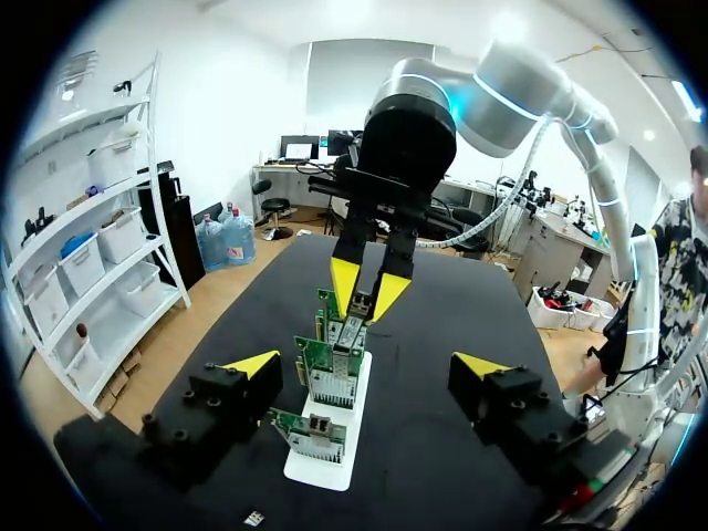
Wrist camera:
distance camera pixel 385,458 22.4cm
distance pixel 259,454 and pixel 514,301 63.6cm
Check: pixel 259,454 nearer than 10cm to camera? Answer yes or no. no
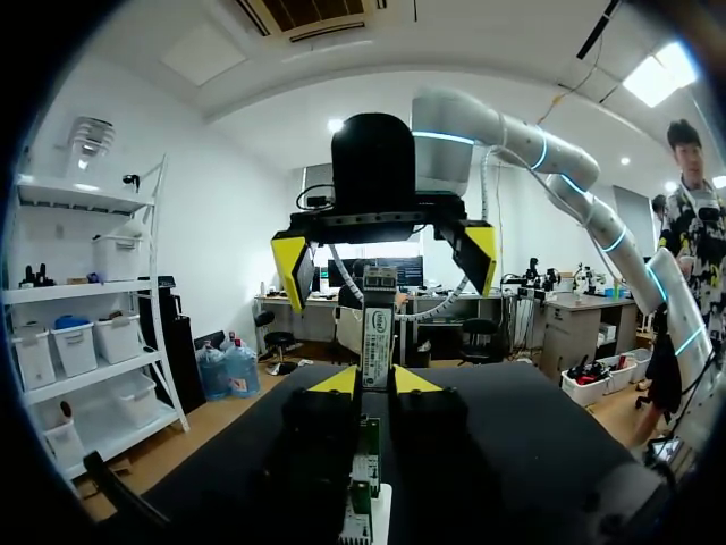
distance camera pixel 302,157 279.3cm
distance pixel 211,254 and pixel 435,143 236.8cm
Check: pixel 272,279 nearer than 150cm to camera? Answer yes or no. no
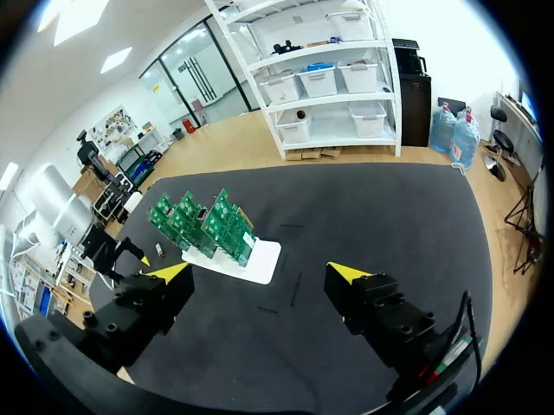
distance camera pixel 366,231 27.1cm
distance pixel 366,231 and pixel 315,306 14.9cm
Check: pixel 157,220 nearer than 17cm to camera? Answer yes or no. no
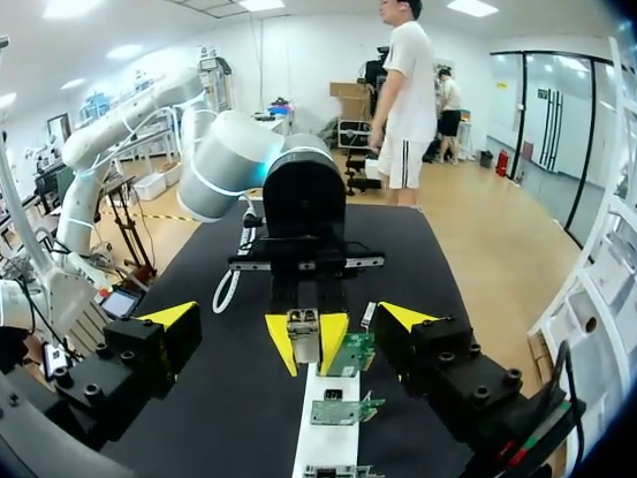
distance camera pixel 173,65 300.0cm
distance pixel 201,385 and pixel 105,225 286.4cm
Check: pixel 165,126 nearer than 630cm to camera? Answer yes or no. yes
